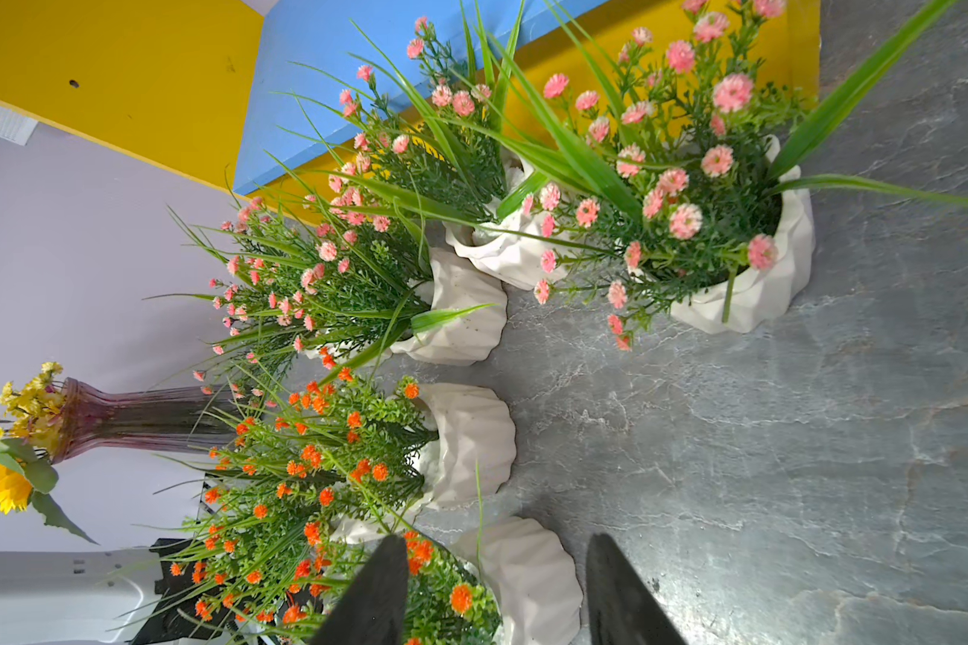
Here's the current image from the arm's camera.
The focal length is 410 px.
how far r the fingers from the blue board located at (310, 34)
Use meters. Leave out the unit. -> 0.423
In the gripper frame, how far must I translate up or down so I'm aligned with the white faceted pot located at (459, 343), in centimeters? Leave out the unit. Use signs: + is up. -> -6.8
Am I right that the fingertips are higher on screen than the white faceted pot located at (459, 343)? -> no
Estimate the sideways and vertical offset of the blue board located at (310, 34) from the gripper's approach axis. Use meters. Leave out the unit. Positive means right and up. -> (-0.164, 0.145)
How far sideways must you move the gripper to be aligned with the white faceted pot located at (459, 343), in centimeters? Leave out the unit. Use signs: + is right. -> -2.9
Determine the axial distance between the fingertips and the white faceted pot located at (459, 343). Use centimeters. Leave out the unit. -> 22.6
